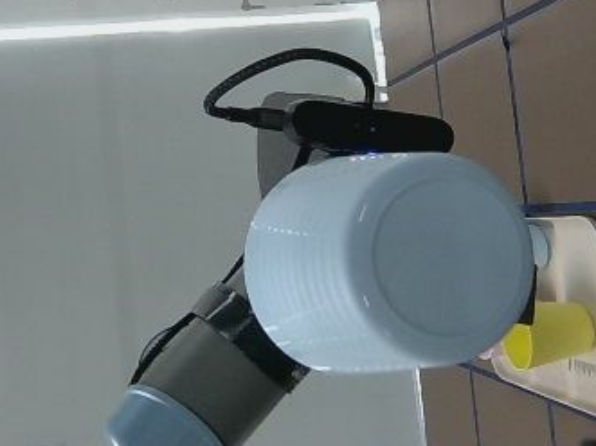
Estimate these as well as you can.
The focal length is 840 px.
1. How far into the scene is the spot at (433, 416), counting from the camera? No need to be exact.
149 centimetres.
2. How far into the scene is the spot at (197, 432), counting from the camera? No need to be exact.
51 centimetres.
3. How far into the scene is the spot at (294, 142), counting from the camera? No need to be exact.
47 centimetres.
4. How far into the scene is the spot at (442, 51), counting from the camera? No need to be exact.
127 centimetres.
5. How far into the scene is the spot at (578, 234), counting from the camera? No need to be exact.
96 centimetres.
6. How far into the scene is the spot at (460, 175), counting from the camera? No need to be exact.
26 centimetres.
